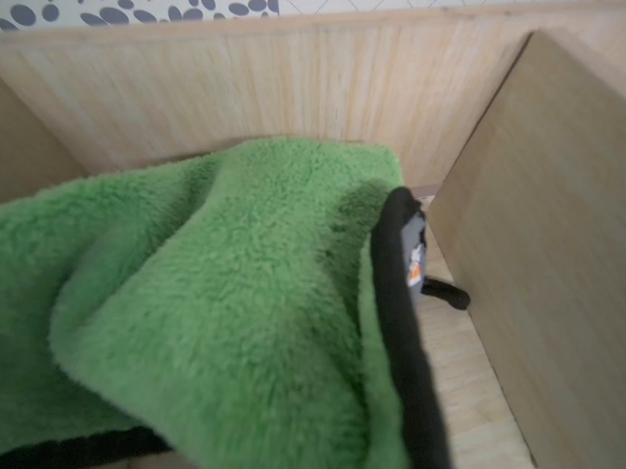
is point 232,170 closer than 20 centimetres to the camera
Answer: Yes.
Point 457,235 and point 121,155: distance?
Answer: Around 17.8 centimetres.
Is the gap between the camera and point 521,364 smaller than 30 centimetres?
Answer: Yes.
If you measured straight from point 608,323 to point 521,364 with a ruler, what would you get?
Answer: Around 4.9 centimetres.
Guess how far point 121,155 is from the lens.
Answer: Around 11.7 centimetres.
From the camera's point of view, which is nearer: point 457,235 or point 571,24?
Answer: Point 571,24.
